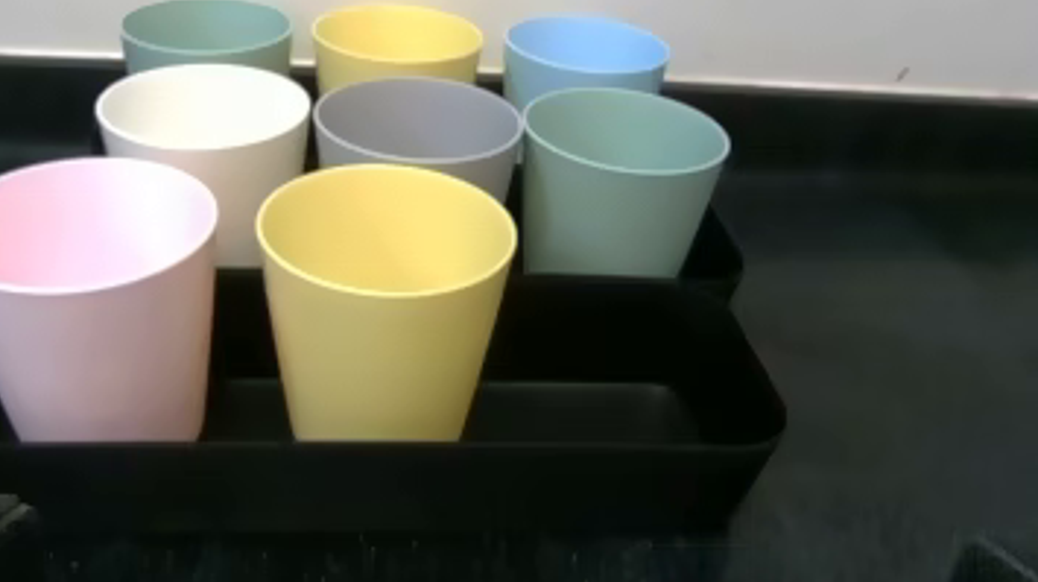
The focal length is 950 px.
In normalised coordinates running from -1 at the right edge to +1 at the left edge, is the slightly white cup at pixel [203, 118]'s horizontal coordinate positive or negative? positive
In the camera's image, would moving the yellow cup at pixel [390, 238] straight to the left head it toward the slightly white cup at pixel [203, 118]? yes
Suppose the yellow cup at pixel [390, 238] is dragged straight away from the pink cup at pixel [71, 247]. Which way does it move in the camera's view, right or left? right
